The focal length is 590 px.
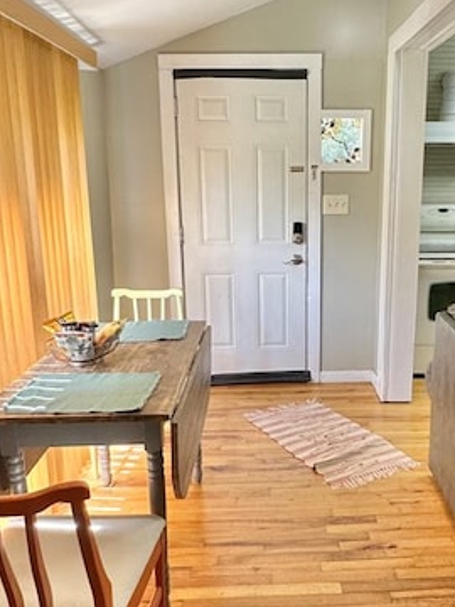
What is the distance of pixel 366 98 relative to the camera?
368 cm

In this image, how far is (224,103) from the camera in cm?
376

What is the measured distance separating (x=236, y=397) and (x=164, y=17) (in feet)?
7.47

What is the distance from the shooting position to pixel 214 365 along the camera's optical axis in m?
4.14

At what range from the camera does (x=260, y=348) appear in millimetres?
4109

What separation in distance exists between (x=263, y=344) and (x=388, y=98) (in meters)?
1.79

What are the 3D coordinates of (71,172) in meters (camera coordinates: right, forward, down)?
(-0.72, 2.97, -0.63)

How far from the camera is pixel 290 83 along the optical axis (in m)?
3.69

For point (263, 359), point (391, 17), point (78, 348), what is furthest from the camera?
point (263, 359)

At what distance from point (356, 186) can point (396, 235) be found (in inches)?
19.6

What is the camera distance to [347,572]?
217cm

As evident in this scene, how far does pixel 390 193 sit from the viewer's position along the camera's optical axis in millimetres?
3511

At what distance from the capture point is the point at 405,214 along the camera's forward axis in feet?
11.3

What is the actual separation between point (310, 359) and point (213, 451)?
1205 millimetres

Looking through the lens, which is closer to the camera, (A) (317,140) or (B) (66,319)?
(B) (66,319)

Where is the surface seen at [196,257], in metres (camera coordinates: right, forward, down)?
(-0.18, 3.99, -0.31)

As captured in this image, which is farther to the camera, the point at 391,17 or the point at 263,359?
the point at 263,359

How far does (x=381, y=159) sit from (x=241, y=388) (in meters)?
1.77

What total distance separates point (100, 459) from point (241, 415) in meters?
0.95

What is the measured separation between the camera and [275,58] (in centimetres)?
366

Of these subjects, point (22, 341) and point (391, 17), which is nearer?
point (22, 341)

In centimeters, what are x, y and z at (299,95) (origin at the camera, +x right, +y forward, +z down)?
(48, 370, -131)

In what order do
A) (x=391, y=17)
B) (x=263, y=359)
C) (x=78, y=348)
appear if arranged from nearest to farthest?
(x=78, y=348), (x=391, y=17), (x=263, y=359)
